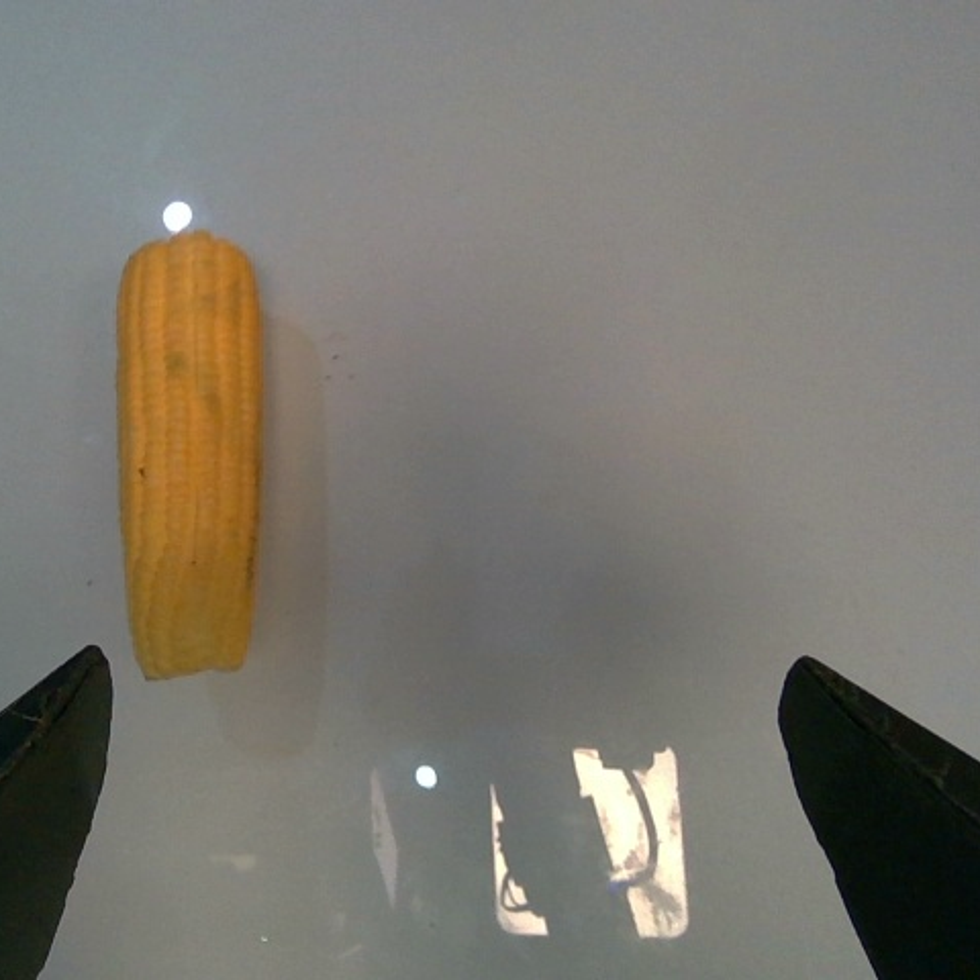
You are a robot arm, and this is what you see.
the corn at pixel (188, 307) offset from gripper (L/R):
left: 2.9 in
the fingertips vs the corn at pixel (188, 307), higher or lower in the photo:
lower
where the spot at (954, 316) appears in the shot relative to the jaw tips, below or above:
above
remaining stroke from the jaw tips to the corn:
7.8 in
